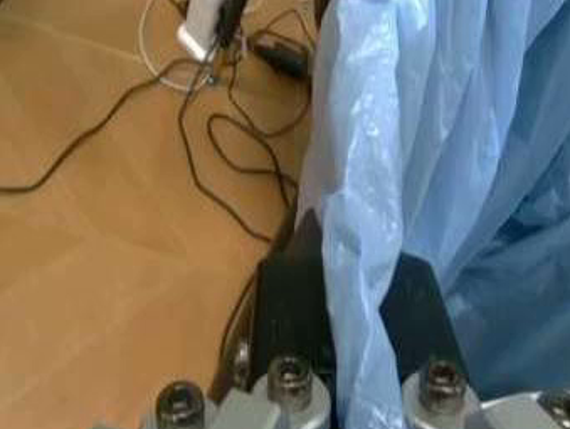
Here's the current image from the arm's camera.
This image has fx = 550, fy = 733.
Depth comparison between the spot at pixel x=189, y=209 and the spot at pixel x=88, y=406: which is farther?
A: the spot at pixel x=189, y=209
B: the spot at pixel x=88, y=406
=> A: the spot at pixel x=189, y=209
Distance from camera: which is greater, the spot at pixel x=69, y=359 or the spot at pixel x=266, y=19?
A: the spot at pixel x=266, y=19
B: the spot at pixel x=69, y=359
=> A: the spot at pixel x=266, y=19
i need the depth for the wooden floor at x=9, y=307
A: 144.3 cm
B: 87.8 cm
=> B: 87.8 cm
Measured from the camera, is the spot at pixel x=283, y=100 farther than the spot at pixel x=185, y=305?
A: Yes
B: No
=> A: Yes
